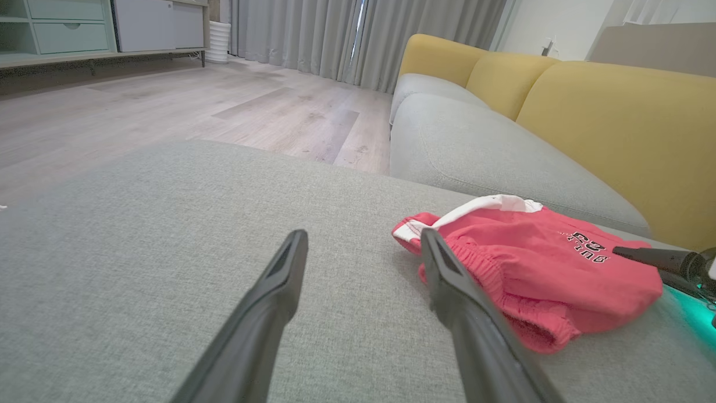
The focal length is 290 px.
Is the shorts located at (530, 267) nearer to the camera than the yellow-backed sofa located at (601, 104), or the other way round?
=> The shorts
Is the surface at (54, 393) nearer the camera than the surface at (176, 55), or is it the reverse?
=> The surface at (54, 393)
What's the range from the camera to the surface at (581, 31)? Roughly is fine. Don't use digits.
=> One hundred sixty-three centimetres
